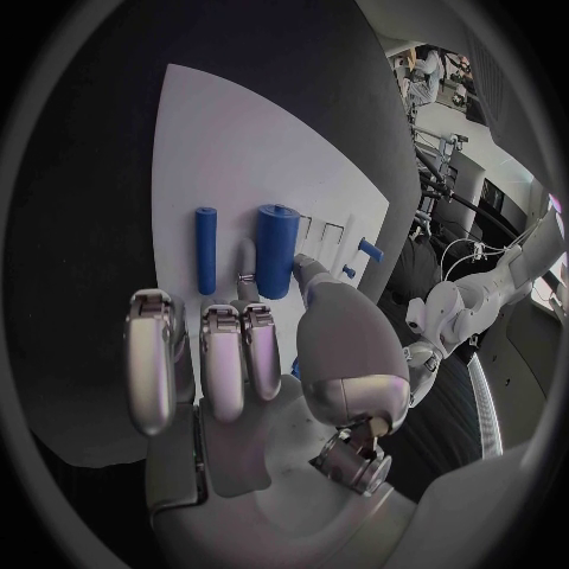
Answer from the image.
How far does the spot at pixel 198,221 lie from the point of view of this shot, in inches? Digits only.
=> 3.5
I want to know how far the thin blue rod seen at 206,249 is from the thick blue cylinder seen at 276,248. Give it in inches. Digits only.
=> 2.0
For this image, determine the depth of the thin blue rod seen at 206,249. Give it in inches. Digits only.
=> 3.9
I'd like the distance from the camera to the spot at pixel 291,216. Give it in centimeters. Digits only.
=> 11.2
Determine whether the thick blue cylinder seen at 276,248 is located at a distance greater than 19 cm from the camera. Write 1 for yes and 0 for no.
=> 0
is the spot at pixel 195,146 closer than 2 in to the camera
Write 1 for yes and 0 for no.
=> 0
